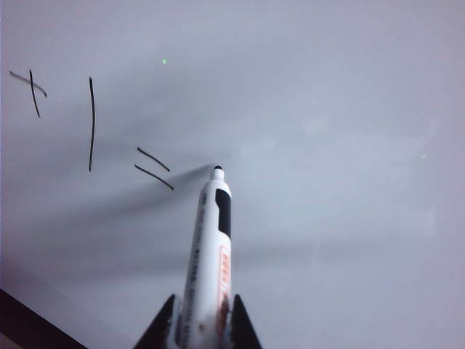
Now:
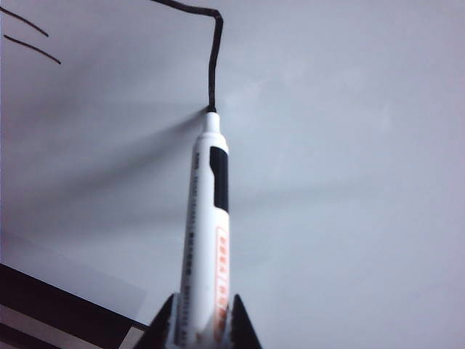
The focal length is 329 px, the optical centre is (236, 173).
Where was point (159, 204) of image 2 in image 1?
hidden
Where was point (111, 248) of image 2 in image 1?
hidden
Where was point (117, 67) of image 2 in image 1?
hidden
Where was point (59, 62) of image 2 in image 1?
[173, 189]
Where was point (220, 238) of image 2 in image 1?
moved
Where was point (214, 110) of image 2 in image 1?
moved
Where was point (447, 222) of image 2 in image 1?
out of view
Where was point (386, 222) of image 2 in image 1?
out of view
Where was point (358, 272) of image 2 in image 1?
out of view
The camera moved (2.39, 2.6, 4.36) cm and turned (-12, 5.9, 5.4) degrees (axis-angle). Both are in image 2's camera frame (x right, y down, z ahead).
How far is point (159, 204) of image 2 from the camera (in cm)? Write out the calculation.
Match in image 1: hidden, so can't triangulate
Estimated depth ≈ 21.9 cm
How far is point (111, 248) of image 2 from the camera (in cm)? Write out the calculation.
Match in image 1: hidden, so can't triangulate
Estimated depth ≈ 27.5 cm
